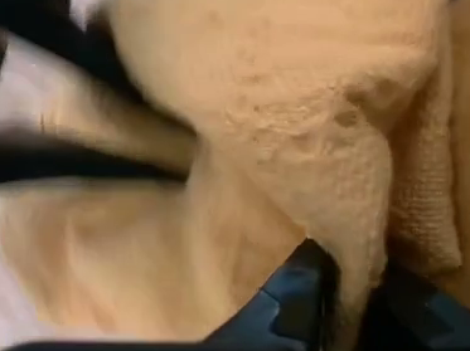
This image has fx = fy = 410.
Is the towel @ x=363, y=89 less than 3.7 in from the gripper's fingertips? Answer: Yes.
